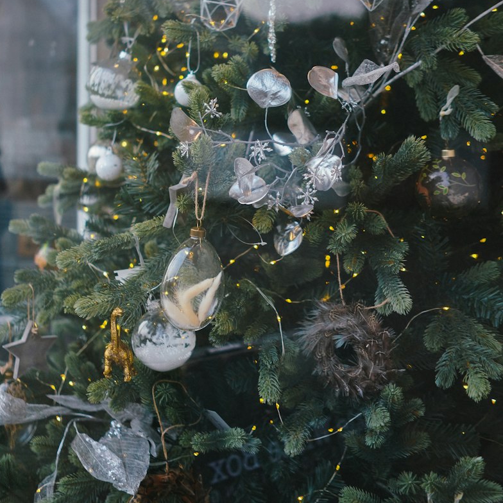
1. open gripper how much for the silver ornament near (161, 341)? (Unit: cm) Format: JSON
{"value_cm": 7}
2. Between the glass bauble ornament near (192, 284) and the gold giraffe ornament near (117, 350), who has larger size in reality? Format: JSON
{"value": "glass bauble ornament"}
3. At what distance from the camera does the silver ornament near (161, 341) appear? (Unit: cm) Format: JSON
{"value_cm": 102}
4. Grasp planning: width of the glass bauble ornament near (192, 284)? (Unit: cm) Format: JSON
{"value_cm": 7}
